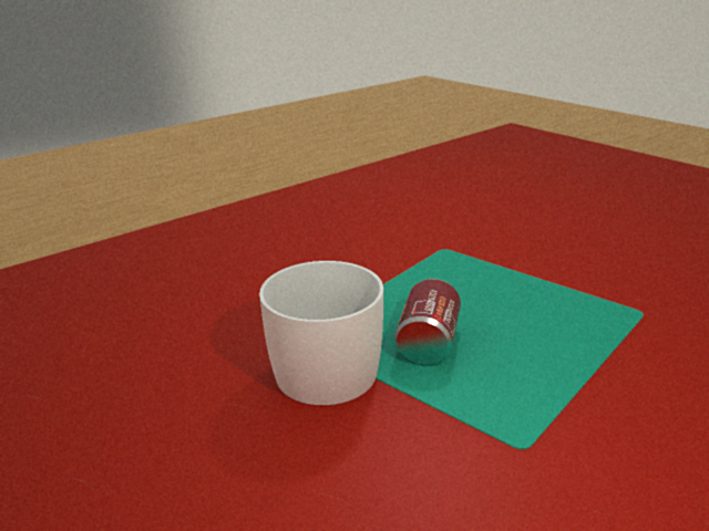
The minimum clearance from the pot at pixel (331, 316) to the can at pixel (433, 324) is 20 mm.
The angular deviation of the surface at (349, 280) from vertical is 1°.
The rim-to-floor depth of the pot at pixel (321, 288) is 120 mm.
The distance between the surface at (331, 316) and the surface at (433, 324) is 146 mm.
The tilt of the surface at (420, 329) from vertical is 0°.
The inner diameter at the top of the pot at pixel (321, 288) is 140 mm.
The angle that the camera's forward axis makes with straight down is 63°.
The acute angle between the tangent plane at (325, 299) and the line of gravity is 3°.
